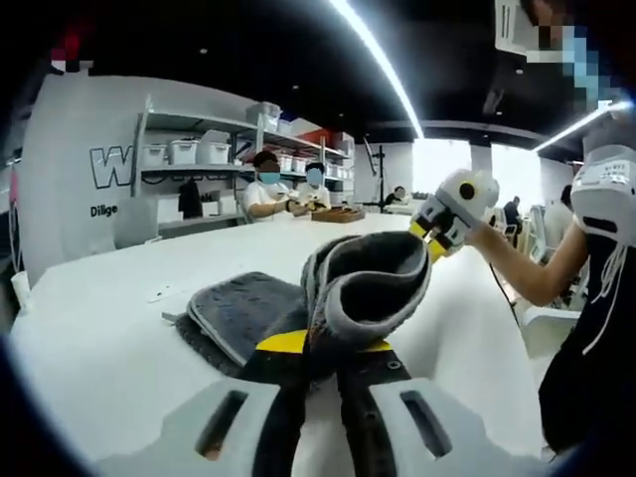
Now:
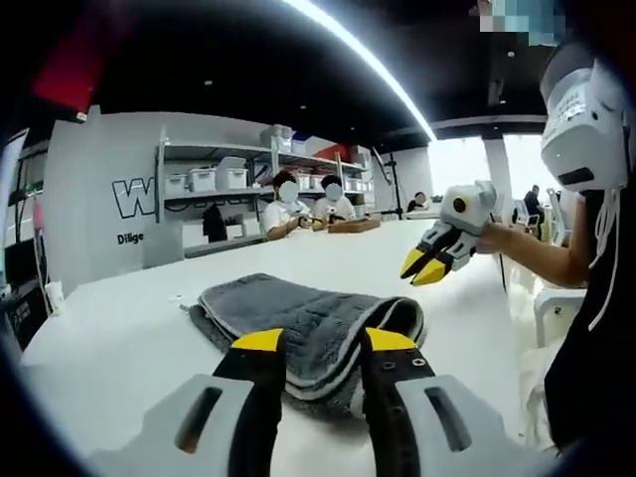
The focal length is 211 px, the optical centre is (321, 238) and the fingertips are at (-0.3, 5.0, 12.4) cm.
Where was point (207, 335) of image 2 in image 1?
[202, 354]
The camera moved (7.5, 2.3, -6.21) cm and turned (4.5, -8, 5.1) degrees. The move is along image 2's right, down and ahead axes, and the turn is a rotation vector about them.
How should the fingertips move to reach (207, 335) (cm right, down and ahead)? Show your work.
Match in image 1: (202, 354)
Lens distortion: too large to triangulate
Estimated depth ≈ 24.0 cm
Right of the camera ≈ -16.0 cm
Down from the camera ≈ 13.5 cm
Offset = (right, down, depth) - fingertips = (-16.0, 13.5, 24.0) - (-0.3, 5.0, 12.4) = (-15.7, 8.5, 11.6) cm
Between the fingers? no
